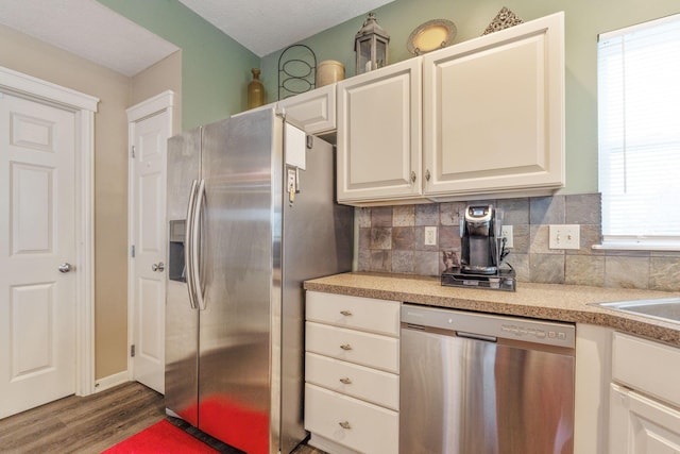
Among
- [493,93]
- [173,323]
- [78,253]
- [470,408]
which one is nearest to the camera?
[470,408]

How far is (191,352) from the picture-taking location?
1689 millimetres

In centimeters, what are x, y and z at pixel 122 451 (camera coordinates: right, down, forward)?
(-115, 119, 157)

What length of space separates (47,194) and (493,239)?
2.85 meters

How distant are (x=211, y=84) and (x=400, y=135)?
163cm

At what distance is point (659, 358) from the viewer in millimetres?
847

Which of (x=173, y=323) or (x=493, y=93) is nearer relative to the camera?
(x=493, y=93)

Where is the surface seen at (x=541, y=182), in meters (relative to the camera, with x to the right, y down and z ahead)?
(0.89, -0.20, 1.30)

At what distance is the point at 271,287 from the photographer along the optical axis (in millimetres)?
1436

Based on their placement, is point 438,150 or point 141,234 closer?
point 438,150

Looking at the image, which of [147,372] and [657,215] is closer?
[657,215]

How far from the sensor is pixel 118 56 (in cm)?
221

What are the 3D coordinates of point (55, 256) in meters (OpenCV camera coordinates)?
(-2.00, 0.21, 2.09)

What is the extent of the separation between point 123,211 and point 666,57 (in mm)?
3455

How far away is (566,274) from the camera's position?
1508 millimetres

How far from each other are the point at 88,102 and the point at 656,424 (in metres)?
3.40

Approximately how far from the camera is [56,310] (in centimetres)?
209

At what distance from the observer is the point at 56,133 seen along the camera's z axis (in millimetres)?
2092

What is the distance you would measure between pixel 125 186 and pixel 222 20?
4.95 ft

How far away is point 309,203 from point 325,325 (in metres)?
0.67

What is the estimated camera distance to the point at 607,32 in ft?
4.72

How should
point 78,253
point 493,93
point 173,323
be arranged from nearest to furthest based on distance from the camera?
1. point 493,93
2. point 173,323
3. point 78,253

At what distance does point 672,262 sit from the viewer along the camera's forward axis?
1305 millimetres
